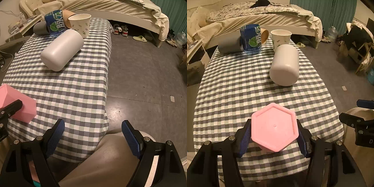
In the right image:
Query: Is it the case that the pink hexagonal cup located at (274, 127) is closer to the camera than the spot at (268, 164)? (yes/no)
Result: Yes.
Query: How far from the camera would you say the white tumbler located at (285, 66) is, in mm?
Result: 180
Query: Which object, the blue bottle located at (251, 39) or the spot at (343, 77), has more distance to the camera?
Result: spot at (343, 77)
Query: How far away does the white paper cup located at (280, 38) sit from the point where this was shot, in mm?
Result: 247
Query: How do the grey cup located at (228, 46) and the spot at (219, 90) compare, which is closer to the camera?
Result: spot at (219, 90)
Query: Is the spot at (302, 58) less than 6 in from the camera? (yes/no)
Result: No.
